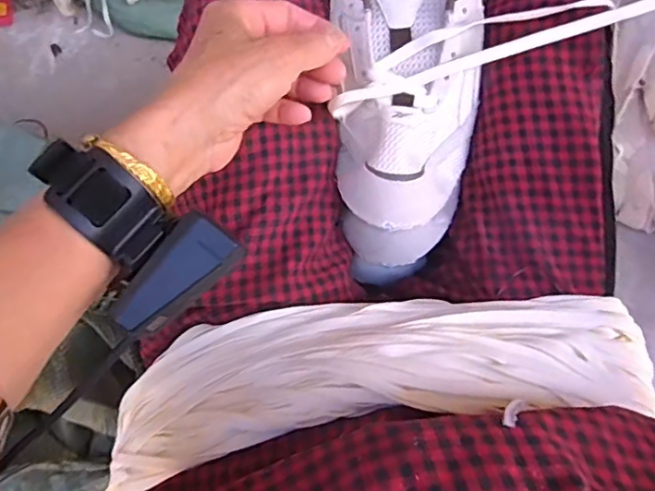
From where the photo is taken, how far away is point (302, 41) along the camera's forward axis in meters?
0.30

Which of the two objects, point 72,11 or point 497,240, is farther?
point 72,11

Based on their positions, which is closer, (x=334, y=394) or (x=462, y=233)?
(x=334, y=394)

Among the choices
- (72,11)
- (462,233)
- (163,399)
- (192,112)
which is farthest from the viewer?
(72,11)

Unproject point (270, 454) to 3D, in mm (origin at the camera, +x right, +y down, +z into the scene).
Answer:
(-34, 121, 313)

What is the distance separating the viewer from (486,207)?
41.3 centimetres

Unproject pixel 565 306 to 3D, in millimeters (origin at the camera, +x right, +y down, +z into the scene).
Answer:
(160, 42, 374)

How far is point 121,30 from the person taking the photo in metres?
0.90

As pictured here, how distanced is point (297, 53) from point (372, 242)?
0.17m

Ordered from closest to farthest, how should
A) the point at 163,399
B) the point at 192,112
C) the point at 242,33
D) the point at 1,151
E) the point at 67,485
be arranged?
the point at 192,112 → the point at 242,33 → the point at 163,399 → the point at 67,485 → the point at 1,151

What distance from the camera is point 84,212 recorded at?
9.69 inches

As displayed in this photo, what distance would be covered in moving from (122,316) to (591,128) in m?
0.33

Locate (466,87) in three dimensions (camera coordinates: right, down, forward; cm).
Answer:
(10.1, -11.6, 40.8)

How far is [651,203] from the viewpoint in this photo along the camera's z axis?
792 mm

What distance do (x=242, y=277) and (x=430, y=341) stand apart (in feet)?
0.45

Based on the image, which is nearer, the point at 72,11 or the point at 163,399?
the point at 163,399

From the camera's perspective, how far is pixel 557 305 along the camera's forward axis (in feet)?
1.23

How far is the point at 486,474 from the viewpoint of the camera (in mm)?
225

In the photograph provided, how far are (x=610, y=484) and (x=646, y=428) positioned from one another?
5.3 centimetres

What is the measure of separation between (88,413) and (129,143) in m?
0.30

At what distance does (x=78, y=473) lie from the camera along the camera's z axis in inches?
18.78

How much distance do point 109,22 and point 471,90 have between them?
71.5 centimetres

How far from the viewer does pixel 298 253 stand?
1.278ft
